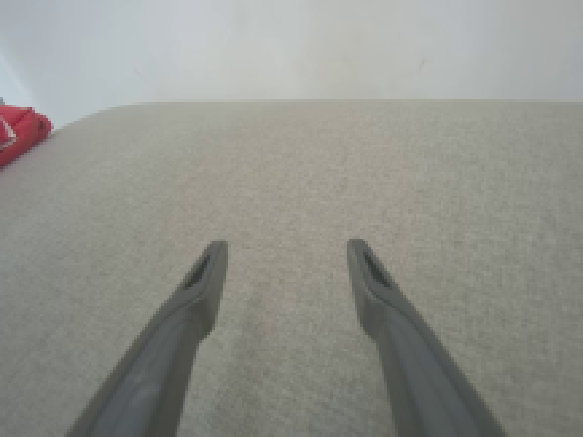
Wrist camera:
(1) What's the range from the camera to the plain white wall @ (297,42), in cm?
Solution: 48.9
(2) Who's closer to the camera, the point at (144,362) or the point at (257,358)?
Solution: point at (144,362)
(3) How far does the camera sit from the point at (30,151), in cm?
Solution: 40.7
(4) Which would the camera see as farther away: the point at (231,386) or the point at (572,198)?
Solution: point at (572,198)
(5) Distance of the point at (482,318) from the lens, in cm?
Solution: 10.8
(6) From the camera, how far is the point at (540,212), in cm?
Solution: 14.1
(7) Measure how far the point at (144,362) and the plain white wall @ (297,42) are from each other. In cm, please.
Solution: 52.8
